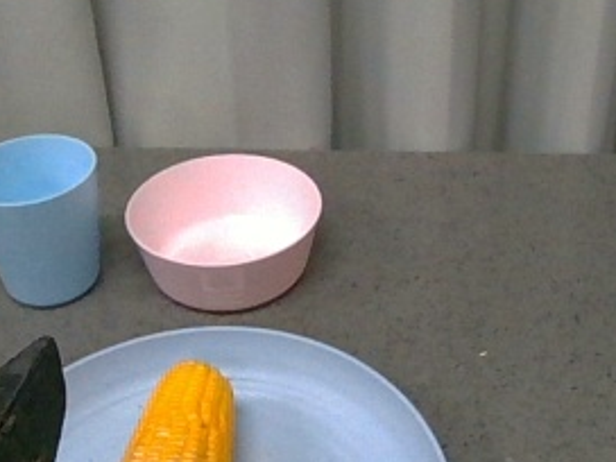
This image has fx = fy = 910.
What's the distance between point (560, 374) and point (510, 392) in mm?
Around 31 millimeters, point to point.
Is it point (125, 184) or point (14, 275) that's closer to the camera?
Closer: point (14, 275)
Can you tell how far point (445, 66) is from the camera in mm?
The depth is 659 millimeters.
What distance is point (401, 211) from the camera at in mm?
The camera is 625 millimeters from point (401, 211).
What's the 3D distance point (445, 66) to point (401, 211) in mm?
It comes to 119 millimeters.
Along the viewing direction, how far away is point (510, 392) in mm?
The camera is 482 millimeters from point (510, 392).
